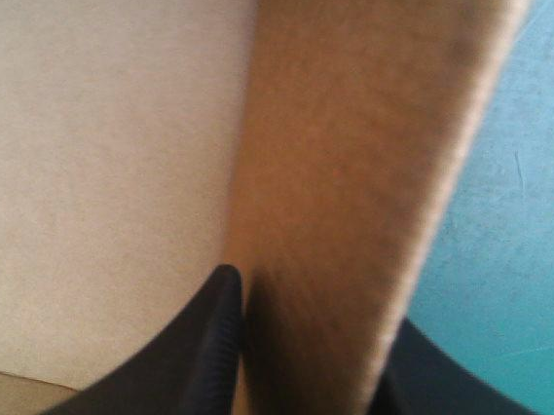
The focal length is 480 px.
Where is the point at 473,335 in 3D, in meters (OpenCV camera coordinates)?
(0.073, 0.048, 0.183)

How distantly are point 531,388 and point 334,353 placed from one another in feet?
0.46

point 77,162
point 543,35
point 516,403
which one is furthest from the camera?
point 77,162

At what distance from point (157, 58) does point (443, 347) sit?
148 mm

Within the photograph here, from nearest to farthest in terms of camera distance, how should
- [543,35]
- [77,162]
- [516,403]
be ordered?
[516,403]
[543,35]
[77,162]

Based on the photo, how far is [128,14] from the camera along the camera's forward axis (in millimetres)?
156

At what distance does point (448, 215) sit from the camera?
6.67 inches

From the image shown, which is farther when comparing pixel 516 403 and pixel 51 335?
pixel 51 335

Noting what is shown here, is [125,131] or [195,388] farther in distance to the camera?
[125,131]

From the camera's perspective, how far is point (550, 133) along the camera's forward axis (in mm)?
159

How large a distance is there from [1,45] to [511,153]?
0.18 m

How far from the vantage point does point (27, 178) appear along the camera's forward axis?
0.18 metres

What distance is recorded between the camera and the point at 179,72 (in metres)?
0.16

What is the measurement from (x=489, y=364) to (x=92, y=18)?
189 mm

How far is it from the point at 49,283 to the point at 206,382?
0.448ft

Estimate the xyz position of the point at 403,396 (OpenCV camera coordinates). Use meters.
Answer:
(0.018, 0.026, 0.069)

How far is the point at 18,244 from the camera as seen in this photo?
0.608 feet

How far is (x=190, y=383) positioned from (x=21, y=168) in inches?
5.36

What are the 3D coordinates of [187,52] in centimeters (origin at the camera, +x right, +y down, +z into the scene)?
(-3.0, -5.2, 15.9)

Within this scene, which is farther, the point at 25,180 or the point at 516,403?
the point at 25,180

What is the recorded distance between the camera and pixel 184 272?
0.18 m

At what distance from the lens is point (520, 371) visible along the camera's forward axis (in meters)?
0.19

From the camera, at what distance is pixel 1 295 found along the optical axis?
0.633ft
